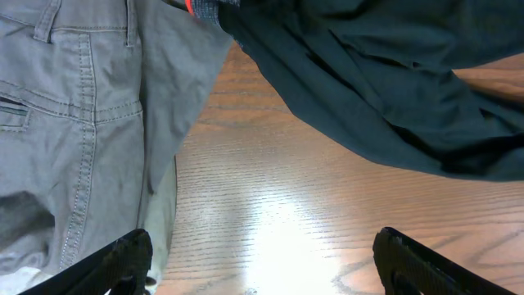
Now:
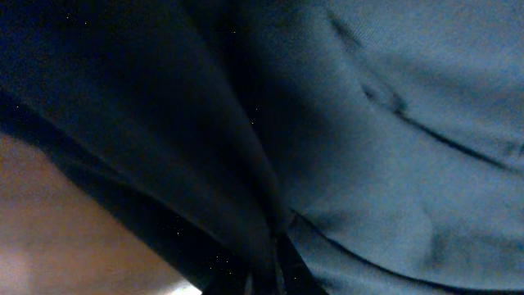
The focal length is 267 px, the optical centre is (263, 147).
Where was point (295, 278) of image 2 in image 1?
on the gripper
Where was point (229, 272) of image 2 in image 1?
on the gripper
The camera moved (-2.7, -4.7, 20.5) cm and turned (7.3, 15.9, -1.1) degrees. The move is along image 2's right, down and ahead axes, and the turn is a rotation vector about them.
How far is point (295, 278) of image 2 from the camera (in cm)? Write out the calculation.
Match in image 1: it moves with the camera, so can't triangulate
Depth by eye ≈ 6.0 cm
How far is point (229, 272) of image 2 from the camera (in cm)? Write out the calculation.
Match in image 1: it moves with the camera, so can't triangulate
Depth by eye ≈ 6.4 cm
